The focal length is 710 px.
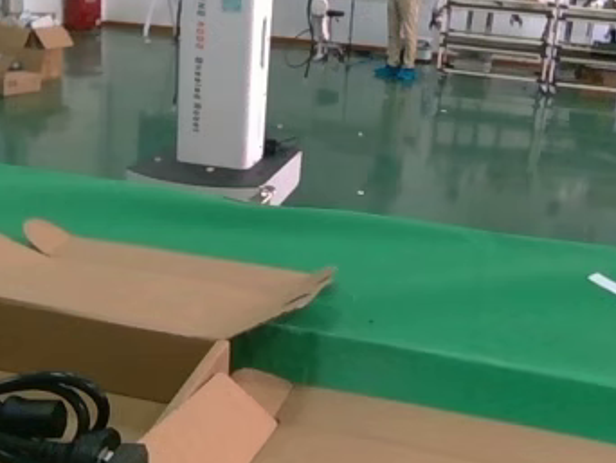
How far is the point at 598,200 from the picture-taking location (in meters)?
3.450

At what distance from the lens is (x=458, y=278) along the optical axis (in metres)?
0.664

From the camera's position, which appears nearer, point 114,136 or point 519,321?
point 519,321

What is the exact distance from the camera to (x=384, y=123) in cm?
456.1

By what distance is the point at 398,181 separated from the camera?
3532mm

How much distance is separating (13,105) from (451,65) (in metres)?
3.552

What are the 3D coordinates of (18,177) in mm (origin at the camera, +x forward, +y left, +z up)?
(866, 349, 66)

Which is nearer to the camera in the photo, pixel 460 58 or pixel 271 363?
pixel 271 363

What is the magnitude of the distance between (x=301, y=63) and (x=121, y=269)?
566.7 cm

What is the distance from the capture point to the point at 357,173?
3620 millimetres

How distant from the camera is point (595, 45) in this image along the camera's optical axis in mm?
5667

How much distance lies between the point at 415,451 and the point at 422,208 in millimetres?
2823

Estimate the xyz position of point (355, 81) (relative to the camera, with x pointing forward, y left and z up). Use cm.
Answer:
(563.2, -38.8, 121.1)

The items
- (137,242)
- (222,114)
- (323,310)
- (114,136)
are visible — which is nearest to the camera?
(323,310)

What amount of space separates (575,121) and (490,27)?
140.1 centimetres

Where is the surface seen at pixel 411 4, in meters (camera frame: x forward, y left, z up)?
(5.767, -0.871, 1.907)

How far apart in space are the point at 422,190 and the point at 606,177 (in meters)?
1.133

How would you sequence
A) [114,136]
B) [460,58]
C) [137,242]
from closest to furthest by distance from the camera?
[137,242] → [114,136] → [460,58]

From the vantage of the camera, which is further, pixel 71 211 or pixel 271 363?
pixel 71 211

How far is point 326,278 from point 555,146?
4.081m

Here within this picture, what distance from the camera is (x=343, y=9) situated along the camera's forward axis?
629.1 cm

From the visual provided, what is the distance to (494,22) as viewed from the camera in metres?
5.902

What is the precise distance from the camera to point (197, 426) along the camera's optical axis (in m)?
0.376
